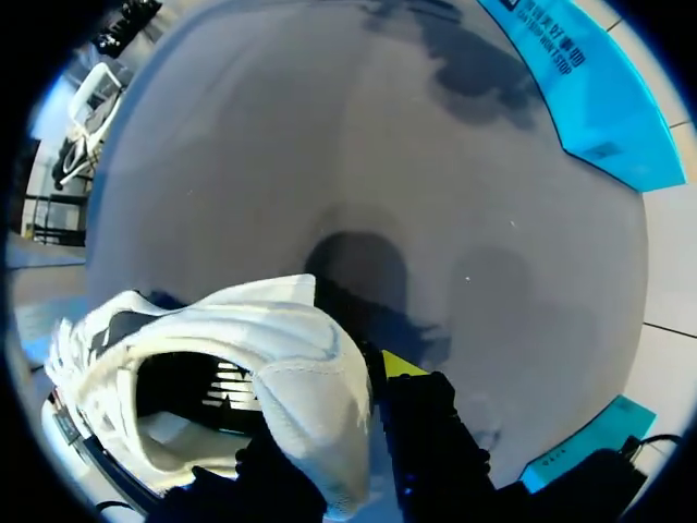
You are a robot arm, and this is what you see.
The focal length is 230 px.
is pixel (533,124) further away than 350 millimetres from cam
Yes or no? No.
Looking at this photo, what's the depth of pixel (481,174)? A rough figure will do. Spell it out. One hundred fifty millimetres.
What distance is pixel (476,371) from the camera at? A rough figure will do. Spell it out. One hundred fifty-seven millimetres.
